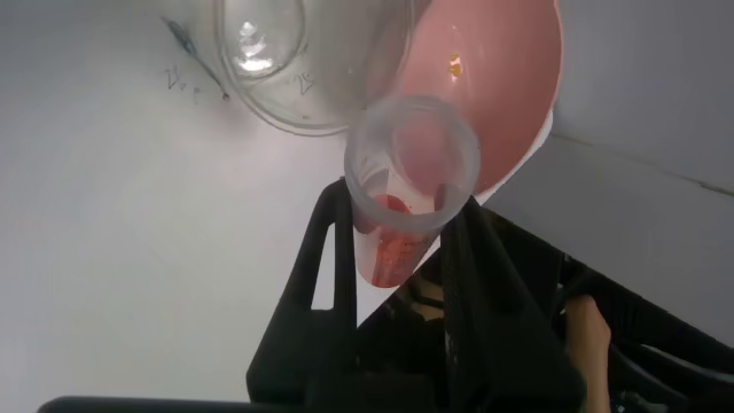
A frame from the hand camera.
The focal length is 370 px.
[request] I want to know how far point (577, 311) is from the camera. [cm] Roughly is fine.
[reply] 80 centimetres
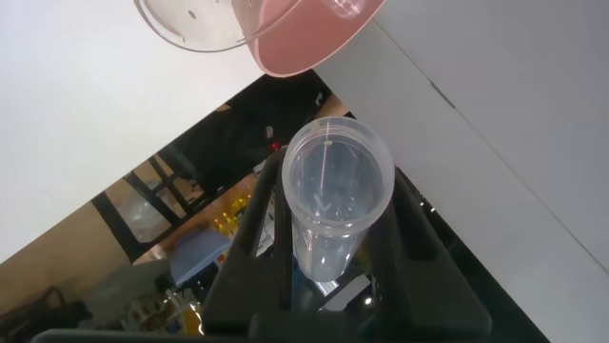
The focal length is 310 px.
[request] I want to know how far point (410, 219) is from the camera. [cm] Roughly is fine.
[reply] 9 centimetres
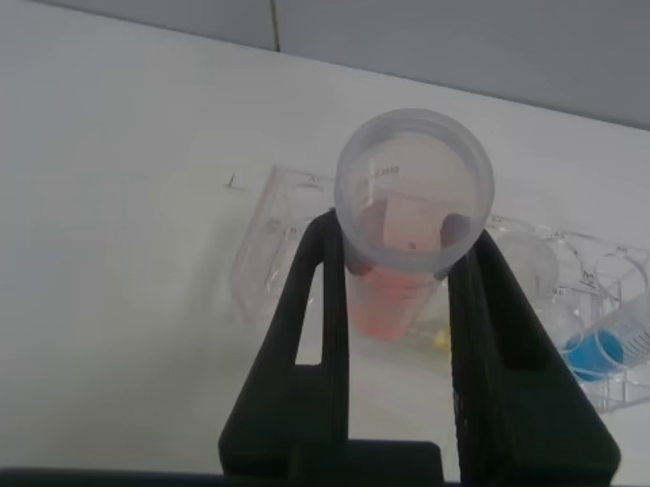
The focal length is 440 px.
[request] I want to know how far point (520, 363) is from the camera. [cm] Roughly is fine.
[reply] 8 centimetres
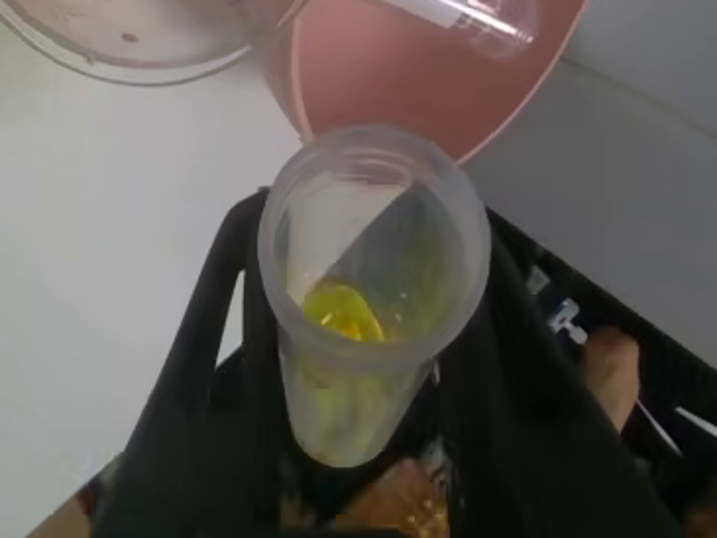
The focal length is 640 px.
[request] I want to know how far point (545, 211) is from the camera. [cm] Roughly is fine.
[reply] 66 centimetres
